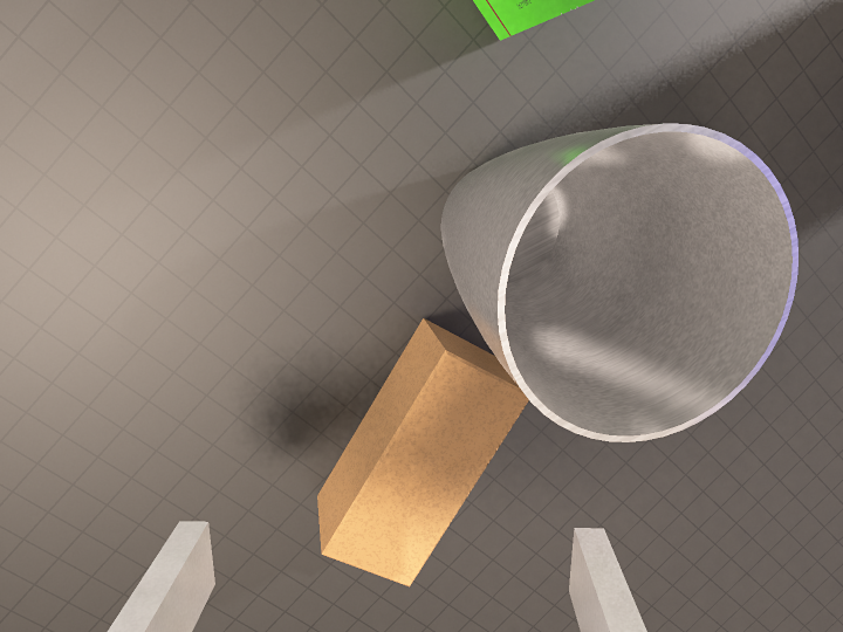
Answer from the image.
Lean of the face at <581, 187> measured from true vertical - 10°
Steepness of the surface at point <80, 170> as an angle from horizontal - 0°
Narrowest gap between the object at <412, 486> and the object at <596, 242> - 13 millimeters
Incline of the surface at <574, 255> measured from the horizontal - 80°
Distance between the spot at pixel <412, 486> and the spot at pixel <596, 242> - 90 millimeters
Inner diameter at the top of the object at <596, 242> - 58 millimeters
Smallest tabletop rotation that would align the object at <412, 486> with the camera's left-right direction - 59°
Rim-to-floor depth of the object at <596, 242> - 87 millimeters
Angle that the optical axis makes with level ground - 70°
